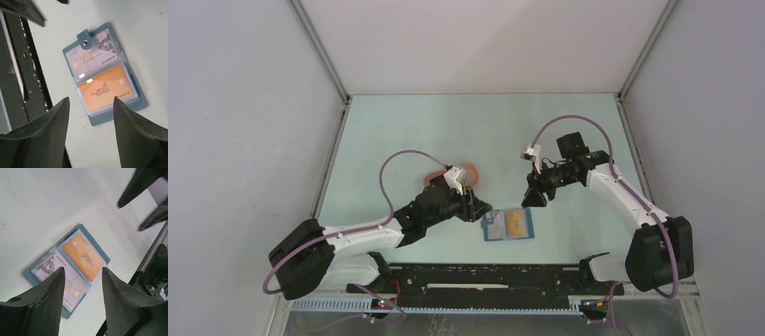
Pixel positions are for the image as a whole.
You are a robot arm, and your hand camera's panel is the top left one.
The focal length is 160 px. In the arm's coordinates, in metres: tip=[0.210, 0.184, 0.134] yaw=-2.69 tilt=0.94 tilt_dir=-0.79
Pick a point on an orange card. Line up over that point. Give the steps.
Orange card: at (106, 91)
Where the gripper would land: (119, 93)
Error right in the image: about -0.022 m
Error up in the image: about 0.002 m
Image right, in the arm's axes = (cos(yaw), sin(yaw)) = (cos(-2.69), sin(-2.69)) = (-0.900, -0.436)
Image up, in the arm's axes = (-sin(yaw), cos(yaw)) = (0.436, -0.900)
Move = error right * image right + error up * image up = -0.022 * (-0.900, -0.436) + 0.002 * (0.436, -0.900) = (0.021, 0.008) m
New position = tip + move = (0.210, 0.184) + (0.021, 0.008) = (0.231, 0.192) m
Length of the move = sqrt(0.021^2 + 0.008^2) = 0.022 m
Lined up already (within 0.02 m)? 0.022 >= 0.02, so no
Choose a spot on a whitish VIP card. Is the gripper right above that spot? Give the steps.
Whitish VIP card: at (93, 57)
Where the gripper would land: (119, 93)
Error right in the image: about -0.050 m
Error up in the image: about 0.063 m
Image right, in the arm's axes = (cos(yaw), sin(yaw)) = (cos(-2.69), sin(-2.69)) = (-0.900, -0.436)
Image up, in the arm's axes = (-sin(yaw), cos(yaw)) = (0.436, -0.900)
Move = error right * image right + error up * image up = -0.050 * (-0.900, -0.436) + 0.063 * (0.436, -0.900) = (0.072, -0.035) m
New position = tip + move = (0.210, 0.184) + (0.072, -0.035) = (0.282, 0.149) m
Length of the move = sqrt(0.072^2 + (-0.035)^2) = 0.080 m
Lined up (within 0.02 m)? 0.080 >= 0.02, so no
